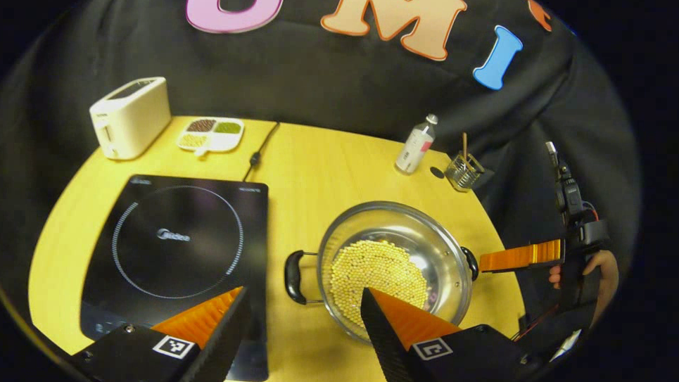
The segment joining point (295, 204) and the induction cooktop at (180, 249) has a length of 227 mm.
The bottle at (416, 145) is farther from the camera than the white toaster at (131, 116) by 238 mm.
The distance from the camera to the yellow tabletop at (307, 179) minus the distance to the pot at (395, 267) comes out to 135 mm.
